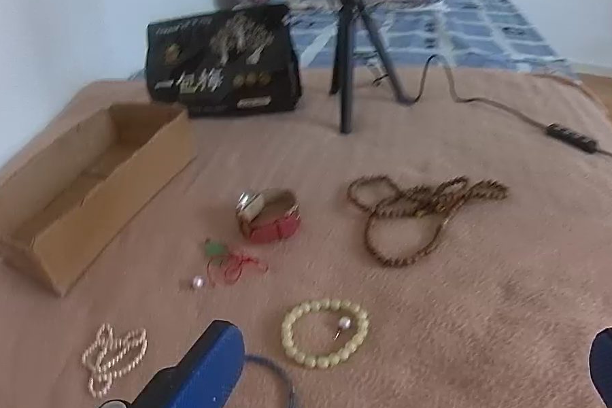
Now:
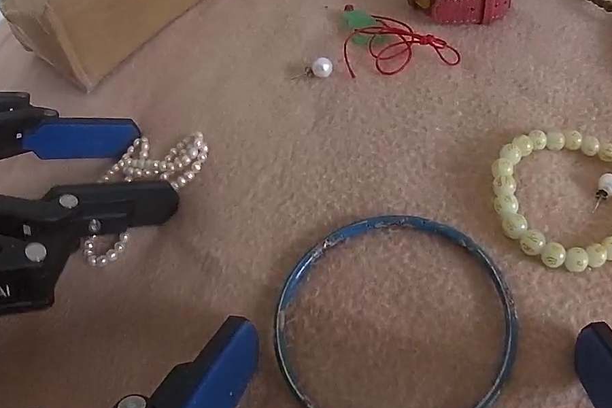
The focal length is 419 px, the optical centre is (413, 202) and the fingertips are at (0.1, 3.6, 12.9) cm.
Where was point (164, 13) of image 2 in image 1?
[99, 243]
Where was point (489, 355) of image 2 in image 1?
out of view
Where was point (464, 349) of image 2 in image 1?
out of view
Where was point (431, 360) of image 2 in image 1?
out of view
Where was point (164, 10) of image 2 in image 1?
[99, 242]
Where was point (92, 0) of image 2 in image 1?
[56, 240]
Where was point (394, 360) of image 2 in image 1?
out of view
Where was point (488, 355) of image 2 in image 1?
out of view
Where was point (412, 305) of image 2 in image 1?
[249, 392]
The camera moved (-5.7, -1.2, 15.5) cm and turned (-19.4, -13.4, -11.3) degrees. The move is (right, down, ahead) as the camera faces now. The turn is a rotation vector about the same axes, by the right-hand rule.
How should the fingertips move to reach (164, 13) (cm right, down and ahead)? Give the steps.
In image 1: (99, 243)
Lens distortion: too large to triangulate
Estimated depth ≈ 20.3 cm
Right of the camera ≈ -15.1 cm
Down from the camera ≈ -11.5 cm
Offset = (right, down, depth) - fingertips = (-15.1, -11.5, 20.3) - (0.1, 3.6, 12.9) = (-15.2, -15.1, 7.4) cm
Between the fingers? no
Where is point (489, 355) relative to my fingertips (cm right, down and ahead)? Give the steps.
In image 1: out of view, so can't triangulate
Estimated depth ≈ 11.0 cm
Right of the camera ≈ 2.1 cm
Down from the camera ≈ 4.2 cm
Offset = (right, down, depth) - fingertips = (2.1, 4.2, 11.0) - (0.1, 3.6, 12.9) = (2.0, 0.6, -1.9) cm
Between the fingers? maybe
